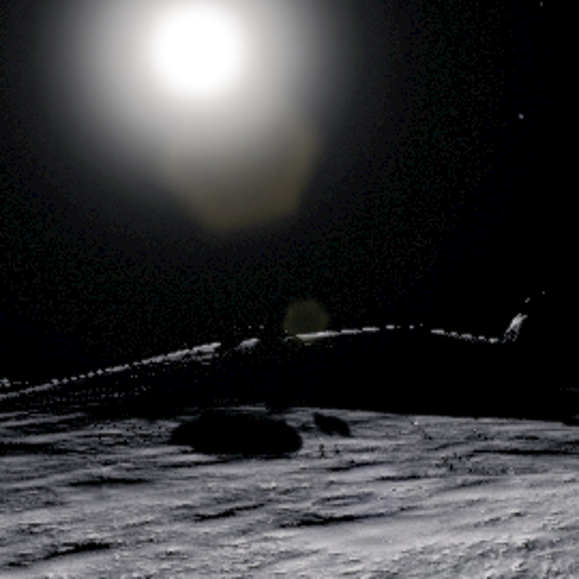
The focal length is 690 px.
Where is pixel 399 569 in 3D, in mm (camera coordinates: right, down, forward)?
(741, 1906, 4304)

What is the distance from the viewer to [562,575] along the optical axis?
374 cm

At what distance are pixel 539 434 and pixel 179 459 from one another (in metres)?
5.62

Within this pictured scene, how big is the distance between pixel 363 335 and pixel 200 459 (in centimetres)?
1361

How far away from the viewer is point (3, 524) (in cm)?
722

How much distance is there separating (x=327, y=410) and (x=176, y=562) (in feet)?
28.6

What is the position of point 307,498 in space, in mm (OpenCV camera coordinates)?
(208, 2361, 7245)

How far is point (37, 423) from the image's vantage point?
584 inches

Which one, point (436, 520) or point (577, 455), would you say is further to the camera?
point (577, 455)

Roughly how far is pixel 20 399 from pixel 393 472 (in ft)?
47.9

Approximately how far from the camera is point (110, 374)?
73.2ft

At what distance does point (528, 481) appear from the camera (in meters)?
6.70

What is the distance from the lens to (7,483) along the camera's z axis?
372 inches

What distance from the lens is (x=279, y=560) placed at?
16.3 feet

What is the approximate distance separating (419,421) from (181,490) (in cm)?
537

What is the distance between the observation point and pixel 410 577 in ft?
13.4

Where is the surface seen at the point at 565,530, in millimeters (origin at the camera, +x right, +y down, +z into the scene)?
(2012, 1793, 4656)

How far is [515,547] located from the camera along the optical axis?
4413 millimetres

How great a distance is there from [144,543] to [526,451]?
5540mm
